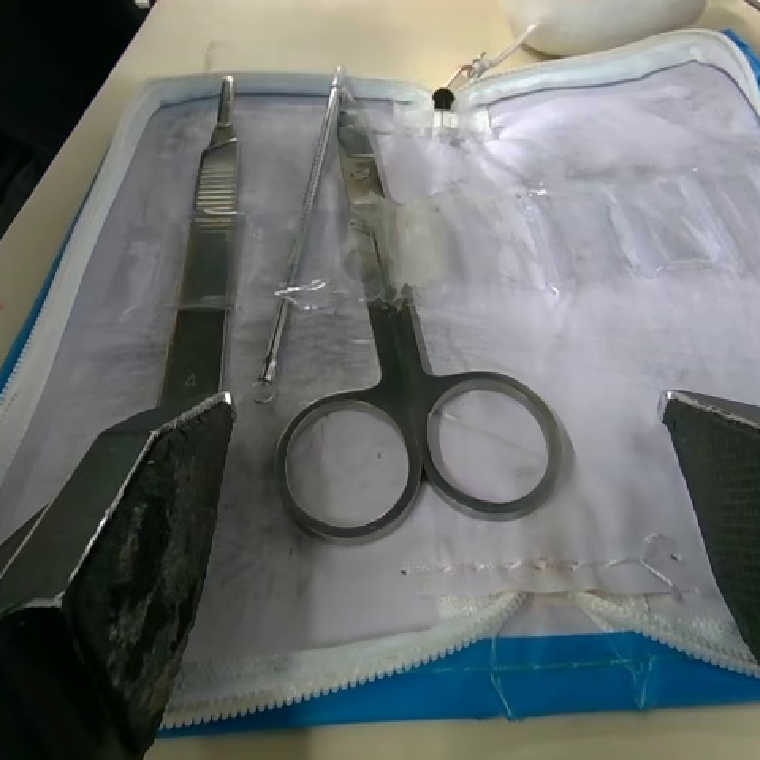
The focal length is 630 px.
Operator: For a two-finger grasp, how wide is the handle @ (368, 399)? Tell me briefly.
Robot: To grasp the handle @ (368, 399), the gripper must open about 22 mm.
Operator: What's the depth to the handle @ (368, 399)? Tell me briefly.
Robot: Along the camera's viewing axis, the handle @ (368, 399) is 107 mm out.
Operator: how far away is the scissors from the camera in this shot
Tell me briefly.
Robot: The depth of the scissors is 107 mm.
